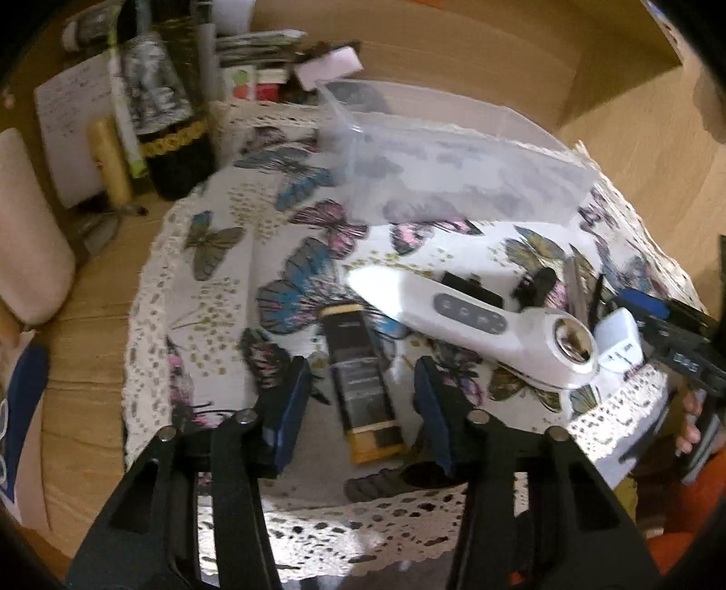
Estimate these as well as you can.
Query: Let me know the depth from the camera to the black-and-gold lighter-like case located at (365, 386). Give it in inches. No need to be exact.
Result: Close to 5 in.
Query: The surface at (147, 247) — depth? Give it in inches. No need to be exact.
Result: That's 7 in.
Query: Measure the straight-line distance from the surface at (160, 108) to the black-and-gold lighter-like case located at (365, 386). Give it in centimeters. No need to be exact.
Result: Straight line: 24 cm.
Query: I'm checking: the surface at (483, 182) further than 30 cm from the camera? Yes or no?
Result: no
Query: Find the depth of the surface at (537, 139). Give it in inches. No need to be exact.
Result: Its depth is about 10 in.
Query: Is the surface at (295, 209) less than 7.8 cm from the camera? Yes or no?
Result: no
